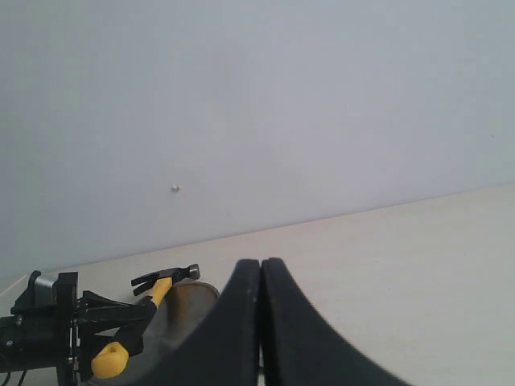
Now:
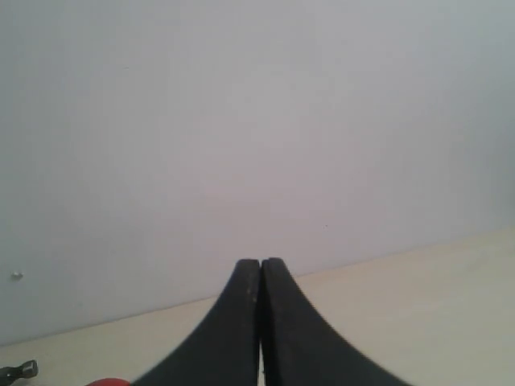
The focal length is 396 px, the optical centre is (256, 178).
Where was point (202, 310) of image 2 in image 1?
[343, 225]
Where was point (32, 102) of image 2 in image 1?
[173, 22]
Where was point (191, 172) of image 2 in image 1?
[330, 83]
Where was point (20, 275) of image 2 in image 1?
[178, 188]
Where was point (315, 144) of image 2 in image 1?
[484, 36]
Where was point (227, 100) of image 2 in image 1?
out of view
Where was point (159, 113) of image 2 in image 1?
[295, 19]
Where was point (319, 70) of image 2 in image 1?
out of view
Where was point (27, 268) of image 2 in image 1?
[183, 181]
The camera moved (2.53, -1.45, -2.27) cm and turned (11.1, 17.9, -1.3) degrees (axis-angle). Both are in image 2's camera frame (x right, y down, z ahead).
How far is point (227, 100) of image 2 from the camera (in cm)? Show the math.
Match in image 1: out of view, so can't triangulate
Estimated depth ≈ 62.6 cm
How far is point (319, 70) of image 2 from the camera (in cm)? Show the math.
Match in image 1: out of view, so can't triangulate
Estimated depth ≈ 62.0 cm
